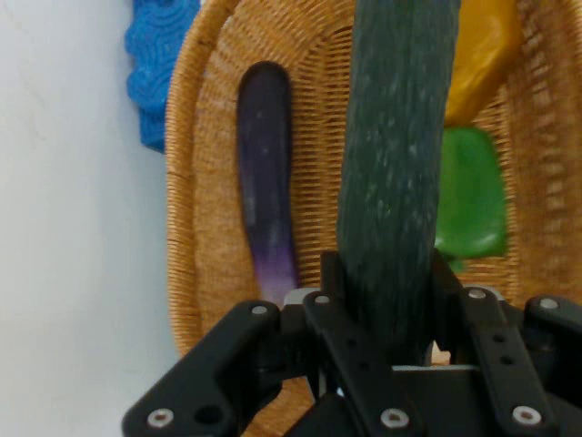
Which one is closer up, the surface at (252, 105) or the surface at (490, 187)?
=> the surface at (490, 187)
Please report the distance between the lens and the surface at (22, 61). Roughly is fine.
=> 499mm
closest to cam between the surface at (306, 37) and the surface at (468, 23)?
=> the surface at (468, 23)
